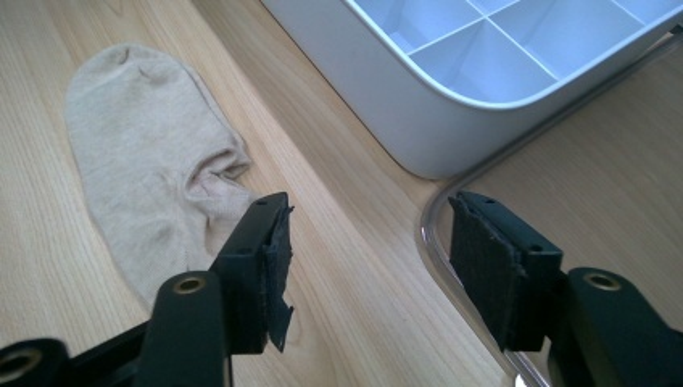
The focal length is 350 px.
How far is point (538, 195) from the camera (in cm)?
21.3
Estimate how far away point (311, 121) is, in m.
0.227
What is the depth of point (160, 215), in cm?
19.2
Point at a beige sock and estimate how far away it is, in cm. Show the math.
Pixel: (157, 145)
Edge pixels: (88, 203), (222, 115)
Span in the image = √((222 - 88)² + (203 - 115)²) = 160 px
True span ≈ 9.1 cm
Distance from the camera = focal length × true span / span in the image = 350 × 9.1 / 160 = 19.9 cm
